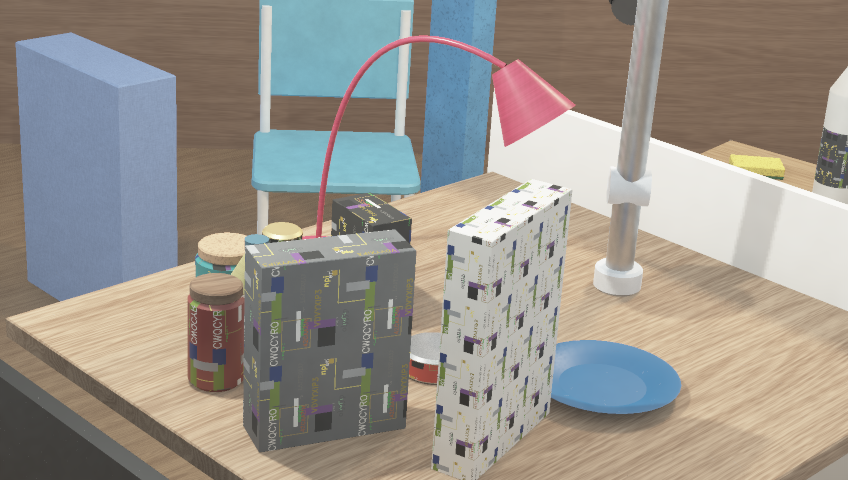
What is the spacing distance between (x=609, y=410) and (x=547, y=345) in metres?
0.124

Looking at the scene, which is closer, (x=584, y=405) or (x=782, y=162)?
(x=584, y=405)

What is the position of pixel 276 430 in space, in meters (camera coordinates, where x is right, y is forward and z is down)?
(-0.167, 1.668, 0.216)

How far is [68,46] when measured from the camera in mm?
3923

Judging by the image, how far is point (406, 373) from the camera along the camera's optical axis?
1.709 metres

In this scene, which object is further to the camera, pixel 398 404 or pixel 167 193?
pixel 167 193

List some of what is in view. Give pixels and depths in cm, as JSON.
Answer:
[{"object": "box", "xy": [327, 338], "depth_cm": 164.8}]

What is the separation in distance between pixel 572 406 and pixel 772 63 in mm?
3873

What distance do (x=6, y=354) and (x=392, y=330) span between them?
7.817ft

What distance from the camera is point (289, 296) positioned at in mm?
1608

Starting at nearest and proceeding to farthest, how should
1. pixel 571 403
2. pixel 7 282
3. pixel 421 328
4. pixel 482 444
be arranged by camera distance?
pixel 482 444
pixel 571 403
pixel 421 328
pixel 7 282

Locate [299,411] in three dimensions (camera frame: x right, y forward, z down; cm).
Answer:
(-14.1, 167.1, 19.4)

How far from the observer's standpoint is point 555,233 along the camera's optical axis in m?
1.666

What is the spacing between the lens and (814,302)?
84.18 inches

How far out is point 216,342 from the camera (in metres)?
1.760

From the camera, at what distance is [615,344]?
1939 mm

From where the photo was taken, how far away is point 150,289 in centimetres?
204.9

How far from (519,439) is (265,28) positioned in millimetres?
2488
